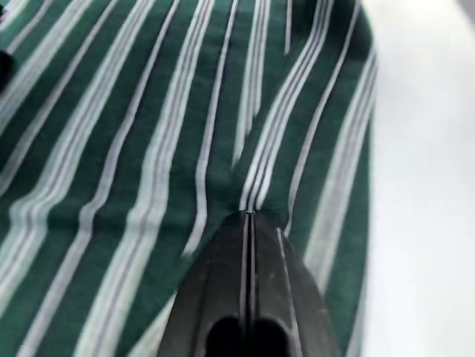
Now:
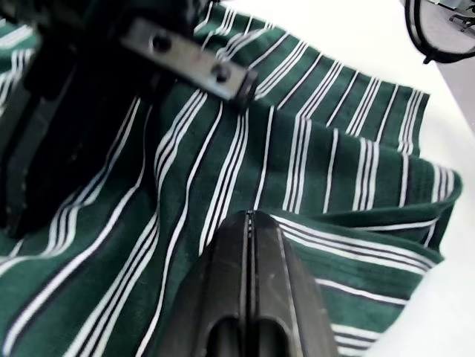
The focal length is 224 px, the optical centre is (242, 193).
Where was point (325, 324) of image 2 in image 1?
on the gripper
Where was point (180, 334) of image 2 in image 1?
on the gripper
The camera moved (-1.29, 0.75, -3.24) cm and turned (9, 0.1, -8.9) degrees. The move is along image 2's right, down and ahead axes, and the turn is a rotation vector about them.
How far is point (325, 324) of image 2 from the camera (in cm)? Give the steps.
Match in image 1: it moves with the camera, so can't triangulate
Estimated depth ≈ 5.4 cm
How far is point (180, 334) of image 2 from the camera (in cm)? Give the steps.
Match in image 1: it moves with the camera, so can't triangulate
Estimated depth ≈ 5.1 cm
